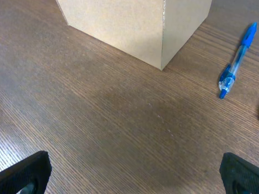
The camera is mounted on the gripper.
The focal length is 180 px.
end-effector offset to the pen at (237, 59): Right: 13cm, up: 2cm, forward: 16cm
